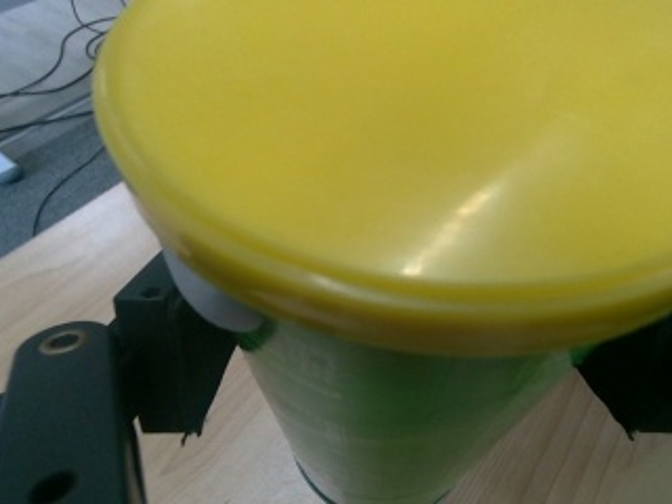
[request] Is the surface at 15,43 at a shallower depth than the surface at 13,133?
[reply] no
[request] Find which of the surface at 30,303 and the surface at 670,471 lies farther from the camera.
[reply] I think the surface at 30,303.
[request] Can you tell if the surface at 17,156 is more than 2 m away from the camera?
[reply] no
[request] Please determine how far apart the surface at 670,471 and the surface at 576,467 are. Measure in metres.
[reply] About 0.05 m, straight-line.
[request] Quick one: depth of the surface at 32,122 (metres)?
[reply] 1.53 m from the camera.
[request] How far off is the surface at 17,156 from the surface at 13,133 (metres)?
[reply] Approximately 0.13 m.
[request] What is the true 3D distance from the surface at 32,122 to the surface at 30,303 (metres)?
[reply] They're about 1.50 m apart.
